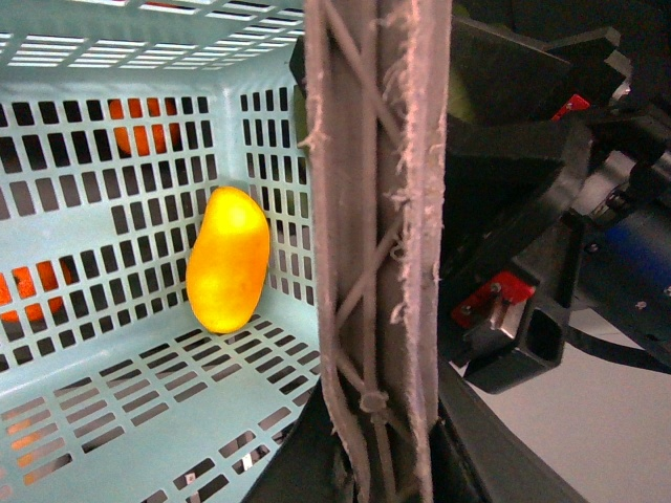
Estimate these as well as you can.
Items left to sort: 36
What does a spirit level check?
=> It checks whether a surface is perfectly horizontal or vertical.
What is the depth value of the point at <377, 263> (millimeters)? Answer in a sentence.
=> The camera's distance to the point at <377, 263> comes out to 66 mm.
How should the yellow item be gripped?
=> Gently, around its middle, without squeezing hard
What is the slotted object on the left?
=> A pale plastic basket
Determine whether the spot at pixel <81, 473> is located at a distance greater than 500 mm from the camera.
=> No.
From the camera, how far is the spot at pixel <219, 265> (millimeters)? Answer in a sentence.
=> The spot at pixel <219, 265> is at a depth of 310 mm.
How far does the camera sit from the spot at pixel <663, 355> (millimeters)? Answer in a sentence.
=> The spot at pixel <663, 355> is at a depth of 156 mm.
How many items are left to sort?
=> There are 36 items left to sort.
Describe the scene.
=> A pale, slotted plastic container holds a smooth, rounded yellow-orange item that looks like a fruit. More orange objects show through the slots. A worn brownish gripper finger and dark mechanical parts fill much of the centre and right.
